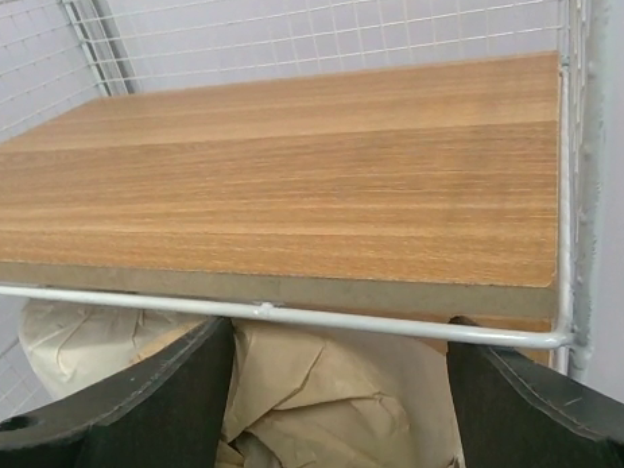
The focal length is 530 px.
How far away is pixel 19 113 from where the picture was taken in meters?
0.48

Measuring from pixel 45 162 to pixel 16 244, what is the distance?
9.6 centimetres

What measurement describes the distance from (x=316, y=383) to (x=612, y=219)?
1.077 ft

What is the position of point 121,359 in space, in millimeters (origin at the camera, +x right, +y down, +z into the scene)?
(-77, 51, 216)

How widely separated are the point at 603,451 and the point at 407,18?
1.217ft

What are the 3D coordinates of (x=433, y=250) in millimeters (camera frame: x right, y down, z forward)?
(29, 4, 126)

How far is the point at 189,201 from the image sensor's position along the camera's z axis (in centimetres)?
18.3

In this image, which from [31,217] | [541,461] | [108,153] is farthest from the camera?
[108,153]

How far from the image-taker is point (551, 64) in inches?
9.25

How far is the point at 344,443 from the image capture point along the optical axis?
0.14 meters

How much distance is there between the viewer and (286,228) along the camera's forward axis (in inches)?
5.96

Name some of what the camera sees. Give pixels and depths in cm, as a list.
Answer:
- tan crinkled-paper roll (336,460): 13.7 cm

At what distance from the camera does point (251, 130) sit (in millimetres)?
241

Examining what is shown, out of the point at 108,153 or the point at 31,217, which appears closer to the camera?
the point at 31,217

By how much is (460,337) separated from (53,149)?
245 millimetres

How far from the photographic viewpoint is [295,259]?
0.14m

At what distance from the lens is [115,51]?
53.8 cm

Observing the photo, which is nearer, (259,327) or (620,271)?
(259,327)
